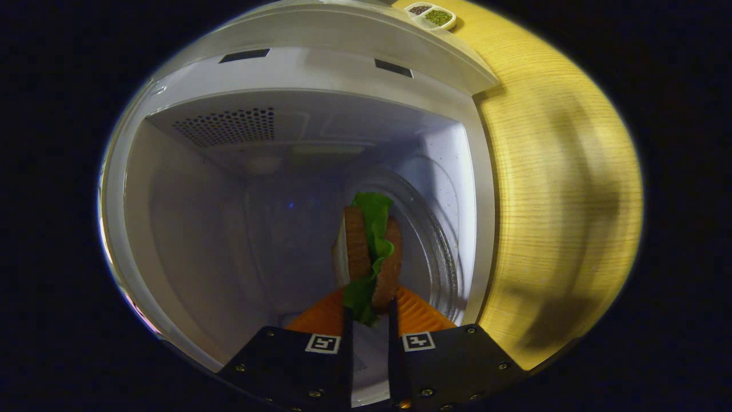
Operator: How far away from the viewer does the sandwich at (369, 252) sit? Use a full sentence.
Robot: The sandwich at (369, 252) has a depth from the camera of 12.2 cm.
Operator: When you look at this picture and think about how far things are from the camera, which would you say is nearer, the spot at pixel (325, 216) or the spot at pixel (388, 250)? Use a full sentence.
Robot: The spot at pixel (325, 216) and the spot at pixel (388, 250) differ in depth, and the closer of them is the spot at pixel (388, 250).
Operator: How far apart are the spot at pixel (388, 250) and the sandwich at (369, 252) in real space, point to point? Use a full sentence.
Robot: The straight-line distance between the spot at pixel (388, 250) and the sandwich at (369, 252) is 1.3 cm.
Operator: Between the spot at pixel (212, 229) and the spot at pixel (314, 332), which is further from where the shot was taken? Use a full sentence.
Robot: In this photo, of the spot at pixel (314, 332) and the spot at pixel (212, 229), the more distant one is the spot at pixel (212, 229).
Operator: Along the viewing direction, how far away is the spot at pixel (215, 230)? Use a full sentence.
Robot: Looking through the camera, the spot at pixel (215, 230) is about 16.0 cm away.
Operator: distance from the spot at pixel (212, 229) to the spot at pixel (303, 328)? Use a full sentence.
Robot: The spot at pixel (212, 229) and the spot at pixel (303, 328) sit about 17.1 cm from each other.
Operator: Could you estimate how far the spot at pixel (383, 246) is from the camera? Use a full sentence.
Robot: Relative to the camera, the spot at pixel (383, 246) sits at a depth of 11.9 cm.
